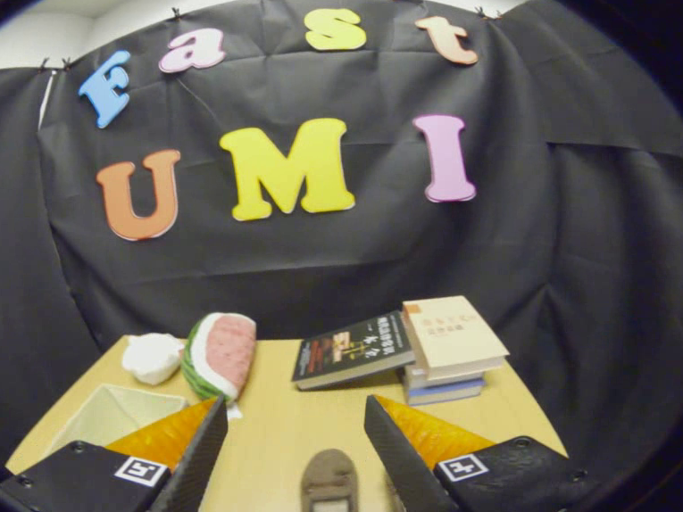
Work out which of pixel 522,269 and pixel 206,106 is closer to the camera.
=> Pixel 206,106
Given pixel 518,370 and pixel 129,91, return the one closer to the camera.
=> Pixel 129,91
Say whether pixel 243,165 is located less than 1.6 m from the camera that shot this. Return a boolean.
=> True
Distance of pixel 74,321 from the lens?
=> 0.711 m
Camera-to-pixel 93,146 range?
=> 0.648 m
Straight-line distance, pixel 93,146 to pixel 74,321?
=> 0.771 m
